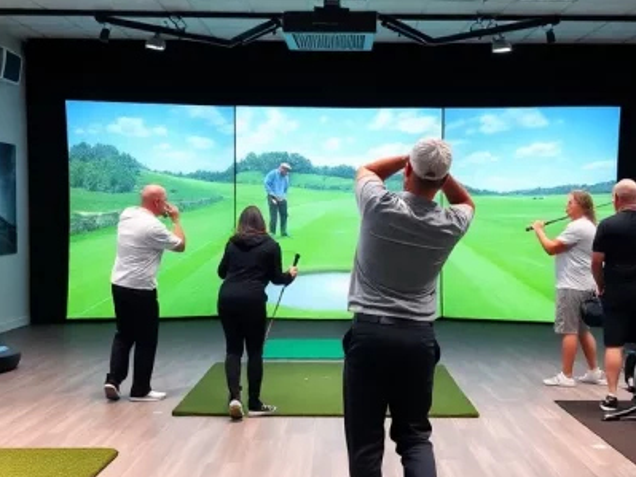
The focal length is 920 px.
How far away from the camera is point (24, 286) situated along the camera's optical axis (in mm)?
12039

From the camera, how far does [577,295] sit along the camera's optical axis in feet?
24.4

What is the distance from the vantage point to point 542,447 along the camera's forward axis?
554 centimetres

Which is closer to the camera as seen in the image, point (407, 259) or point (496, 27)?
point (407, 259)

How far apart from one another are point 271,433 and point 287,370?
8.22ft

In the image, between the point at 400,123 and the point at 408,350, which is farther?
the point at 400,123

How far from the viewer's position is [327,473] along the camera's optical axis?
492 cm

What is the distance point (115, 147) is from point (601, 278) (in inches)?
306

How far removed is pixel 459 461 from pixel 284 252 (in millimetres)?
7484

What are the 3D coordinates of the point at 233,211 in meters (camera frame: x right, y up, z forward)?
(-1.17, 0.37, 12.75)

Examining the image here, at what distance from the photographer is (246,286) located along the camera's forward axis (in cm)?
620

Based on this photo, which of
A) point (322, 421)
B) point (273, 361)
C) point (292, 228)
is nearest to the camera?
point (322, 421)

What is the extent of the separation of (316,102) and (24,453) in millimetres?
8072

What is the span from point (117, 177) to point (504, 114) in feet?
17.5

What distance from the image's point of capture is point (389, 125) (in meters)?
12.6

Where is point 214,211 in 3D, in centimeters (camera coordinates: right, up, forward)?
(-143, 37, 1273)

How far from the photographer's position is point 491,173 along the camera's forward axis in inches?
503

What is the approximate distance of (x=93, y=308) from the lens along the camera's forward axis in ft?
40.3

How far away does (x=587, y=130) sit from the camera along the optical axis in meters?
12.4

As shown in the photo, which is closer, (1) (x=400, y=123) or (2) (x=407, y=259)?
(2) (x=407, y=259)

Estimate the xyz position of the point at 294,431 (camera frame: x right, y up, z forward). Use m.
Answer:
(-0.16, -1.26, 5.93)

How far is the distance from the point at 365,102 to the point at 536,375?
546 cm

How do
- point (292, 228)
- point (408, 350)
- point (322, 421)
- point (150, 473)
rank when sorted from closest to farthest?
point (408, 350), point (150, 473), point (322, 421), point (292, 228)
